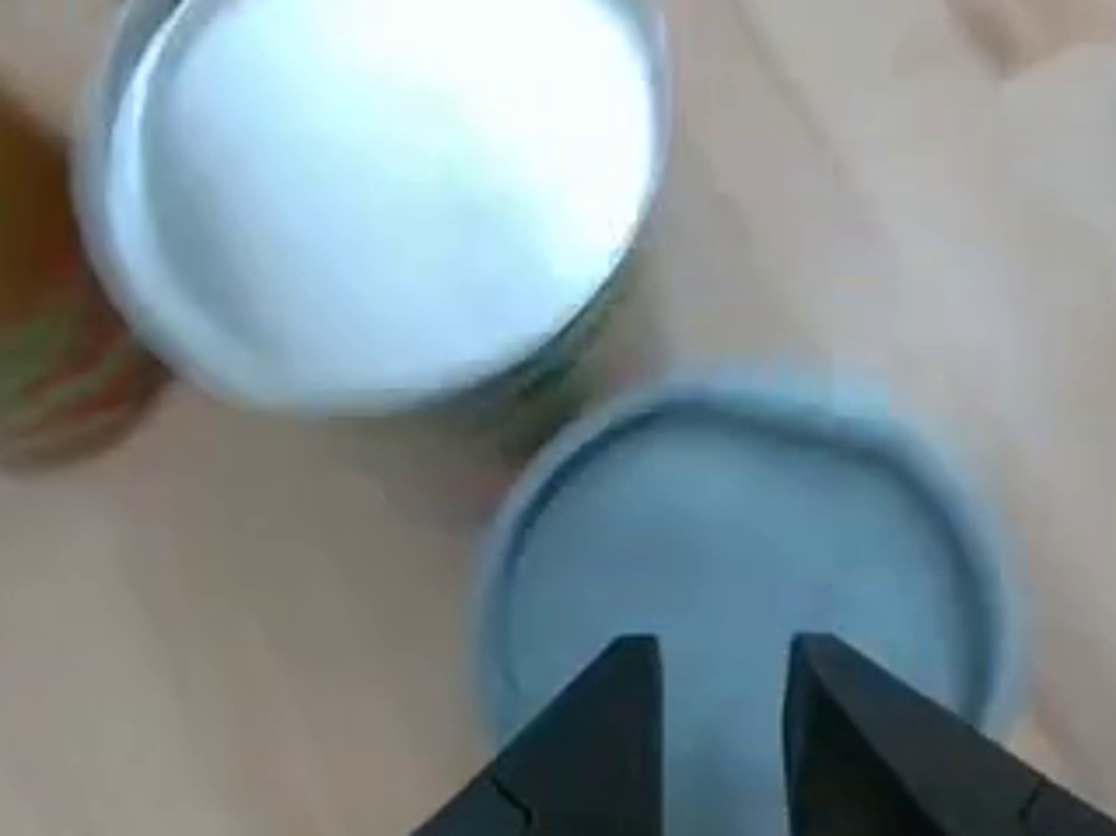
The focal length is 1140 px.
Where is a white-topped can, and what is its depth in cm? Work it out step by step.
Position in the image: (379, 117)
Endpoints: (85, 121), (656, 178)
Span in the image = sqrt((656 - 85)^2 + (178 - 121)^2) = 574 px
Actual span: about 6.8 cm
Depth = focal length * actual span / span in the image = 1140 * 6.8 / 574 = 13.5 cm
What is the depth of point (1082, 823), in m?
0.069
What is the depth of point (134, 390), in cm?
23.8
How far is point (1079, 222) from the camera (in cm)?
27.3
